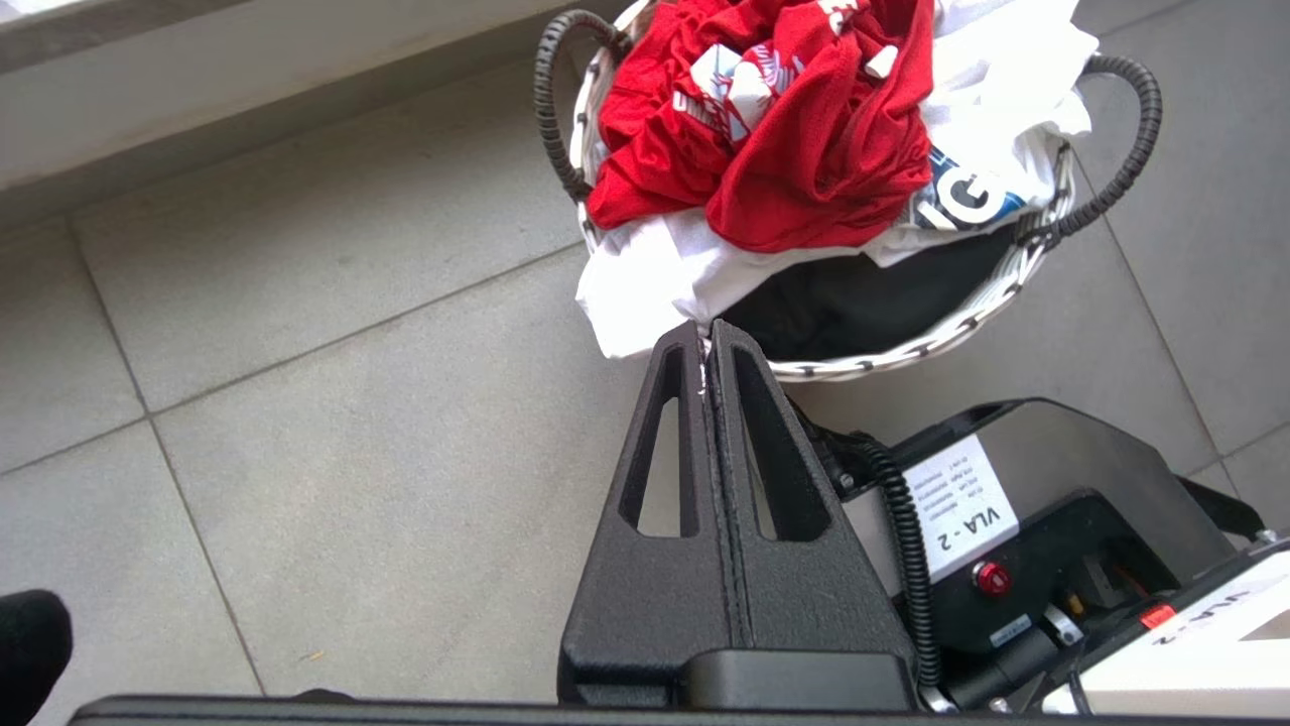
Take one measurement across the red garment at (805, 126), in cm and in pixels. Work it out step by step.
Actual size ≈ 21.9 cm
Opposite edges: (601, 126), (922, 126)
Size in pixels = 922 - 601 = 321 px
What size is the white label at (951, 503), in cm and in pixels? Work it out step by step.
Actual size ≈ 9.6 cm
Opposite edges: (929, 458), (978, 556)
Size in pixels = √((978 - 929)² + (556 - 458)²) = 110 px
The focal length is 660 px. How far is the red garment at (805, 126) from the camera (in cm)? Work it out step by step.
Depth = focal length · actual size / size in pixels = 660 · 21.9 / 321 = 45.0 cm
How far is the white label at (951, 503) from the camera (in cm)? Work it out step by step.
Depth = focal length · actual size / size in pixels = 660 · 9.6 / 110 = 57.6 cm
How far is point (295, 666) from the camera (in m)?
0.72
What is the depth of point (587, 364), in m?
0.79
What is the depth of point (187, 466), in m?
0.72
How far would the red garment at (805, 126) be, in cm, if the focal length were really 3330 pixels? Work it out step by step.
Depth = focal length · actual size / size in pixels = 3330 · 21.9 / 321 = 227.2 cm
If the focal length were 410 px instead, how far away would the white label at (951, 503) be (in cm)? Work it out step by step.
Depth = focal length · actual size / size in pixels = 410 · 9.6 / 110 = 35.8 cm
